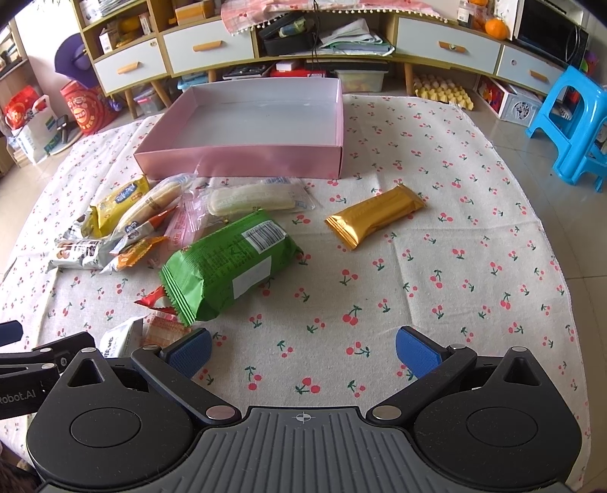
Question: the depth at the spot at pixel [214, 372]?
Answer: The spot at pixel [214, 372] sits about 197 mm away.

Question: Say the depth of the spot at pixel [453, 481].
Answer: Estimated at 34 mm.

Question: In this image, is the spot at pixel [128, 384] over 170 mm away from the camera?
Answer: No

Question: Okay, how far behind the spot at pixel [67, 310] does the spot at pixel [324, 127] sit?
Answer: About 133 mm.

Question: Range to the spot at pixel [165, 232]?
Answer: It's about 235 mm away.

Question: how far is it the spot at pixel [165, 232] to the spot at pixel [453, 481]
Answer: Straight line: 262 mm.

Question: What's the camera's distance to the spot at pixel [336, 308]?
Answer: Approximately 222 mm.

